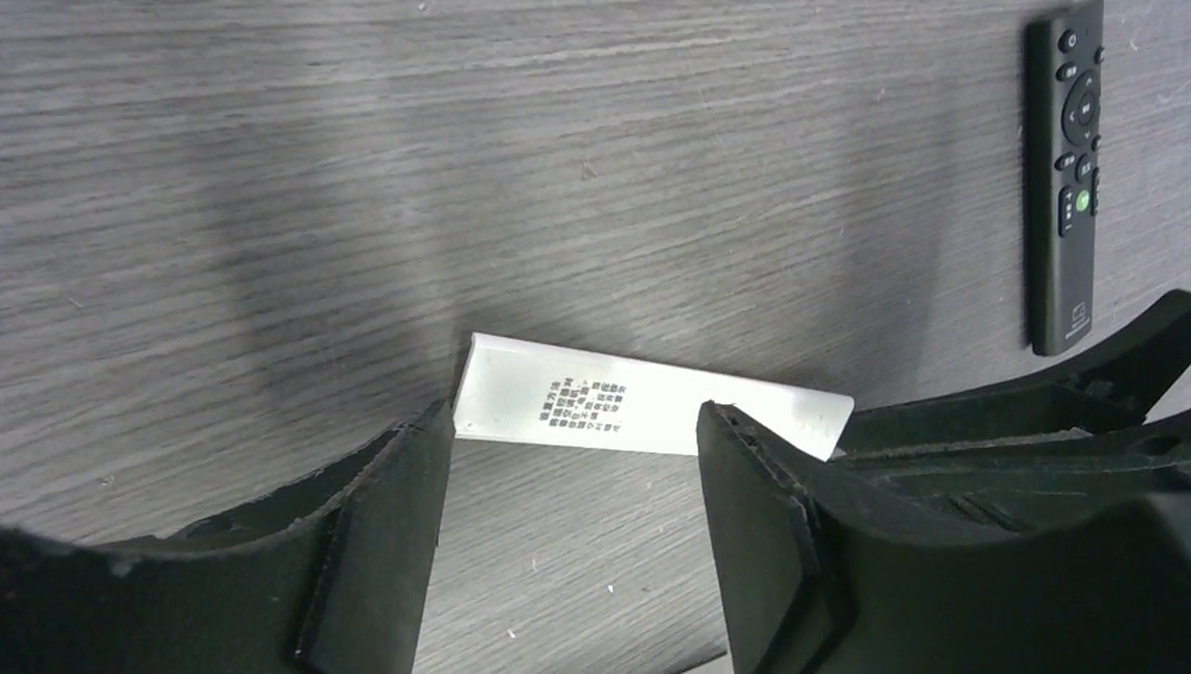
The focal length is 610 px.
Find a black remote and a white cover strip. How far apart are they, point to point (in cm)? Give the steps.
Black remote: at (1065, 35), depth ≈ 23.5 cm
White cover strip: at (544, 393), depth ≈ 16.4 cm
Offset in the image plane ≈ 23.9 cm
Depth offset = 23.5 - 16.4 = 7.1 cm
Total distance = √(offset in the image plane² + depth offset²) = √(23.9² + 7.1²) = 24.9 cm
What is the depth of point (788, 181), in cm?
19.6
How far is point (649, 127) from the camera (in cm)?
16.6
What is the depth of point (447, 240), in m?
0.146
